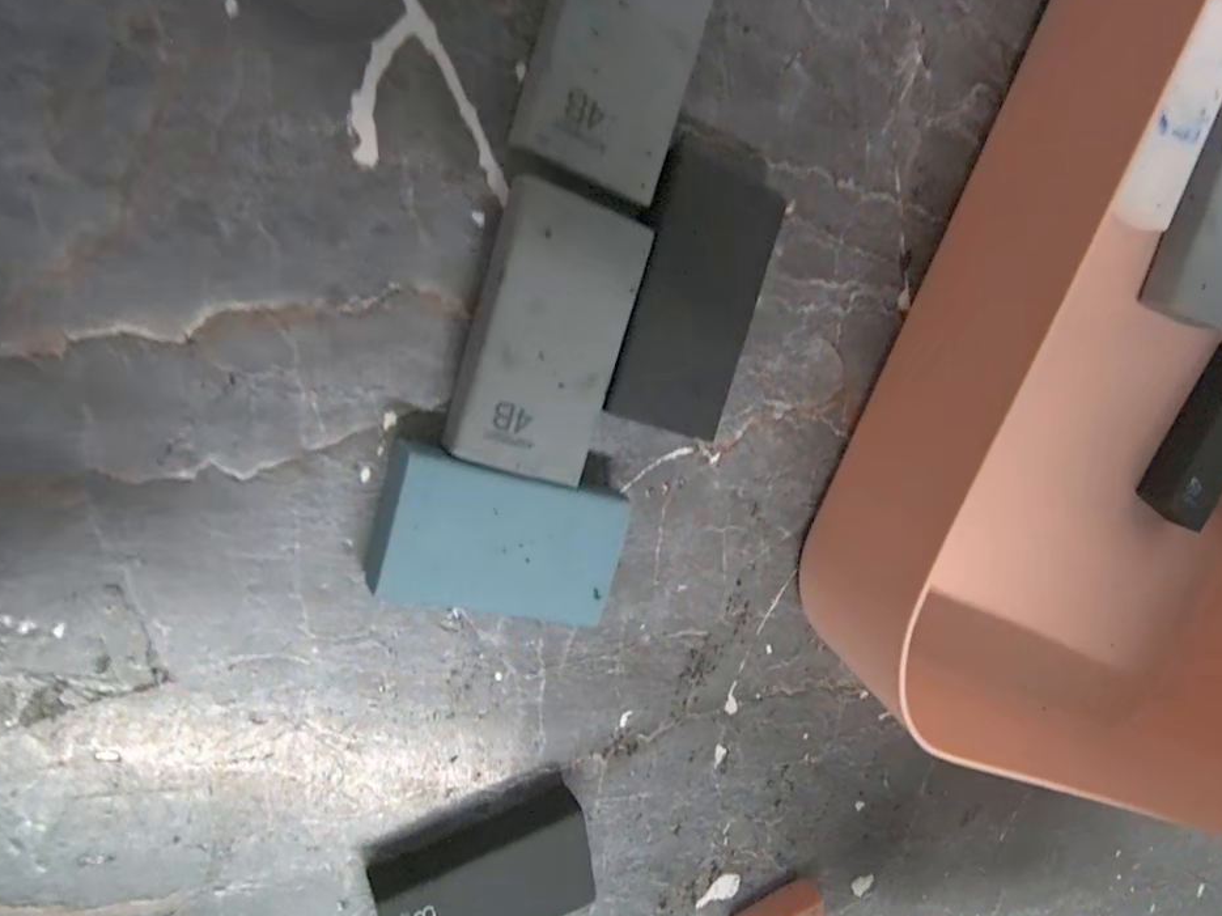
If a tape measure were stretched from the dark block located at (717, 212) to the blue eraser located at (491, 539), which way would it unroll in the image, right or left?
left
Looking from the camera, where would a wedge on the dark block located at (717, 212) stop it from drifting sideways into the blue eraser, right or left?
left
